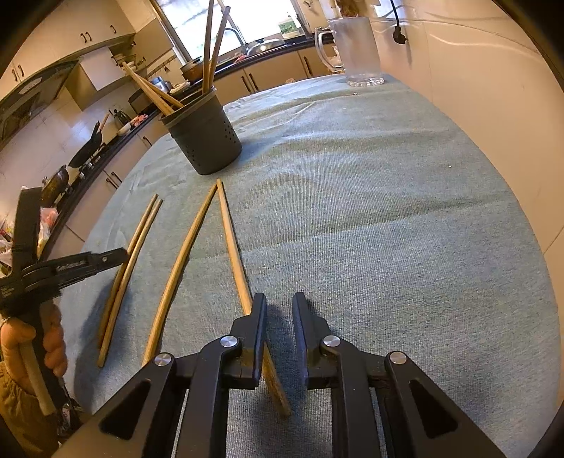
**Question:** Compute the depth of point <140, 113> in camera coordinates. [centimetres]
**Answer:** Approximately 124.3cm.

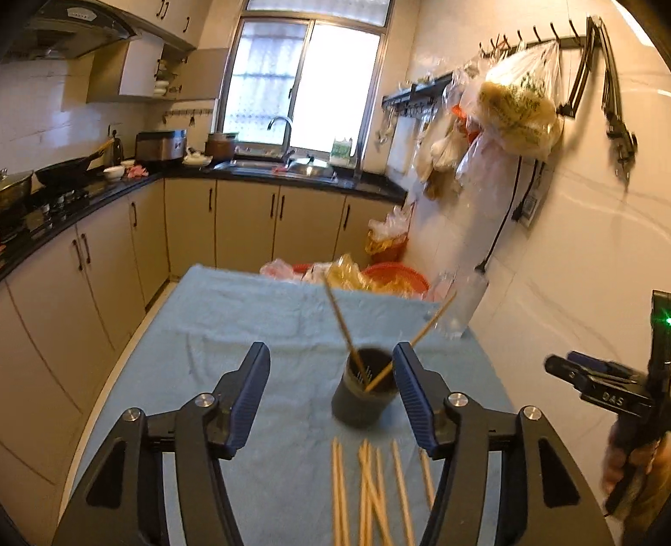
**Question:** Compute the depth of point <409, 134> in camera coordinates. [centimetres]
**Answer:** Approximately 139.6cm.

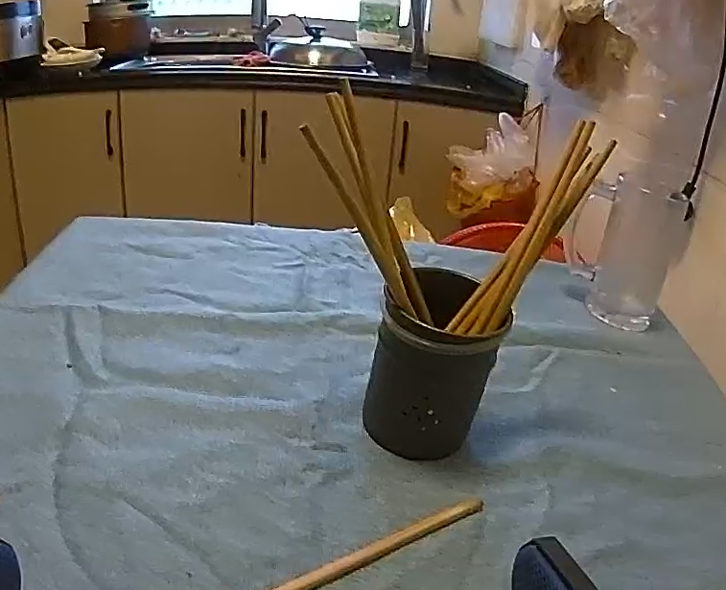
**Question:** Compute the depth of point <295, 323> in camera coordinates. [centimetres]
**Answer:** Approximately 50.1cm.

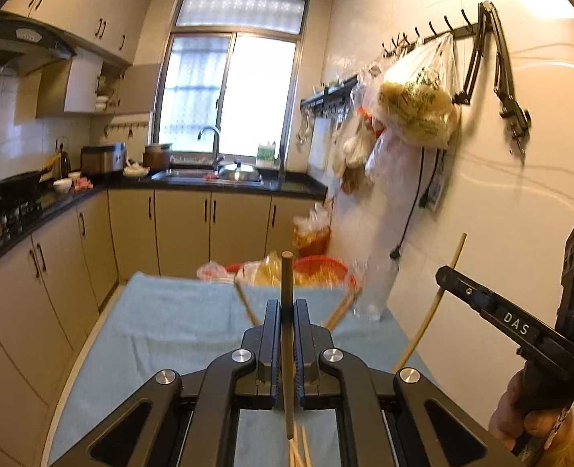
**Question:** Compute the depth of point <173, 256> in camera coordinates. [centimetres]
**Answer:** Approximately 152.8cm.

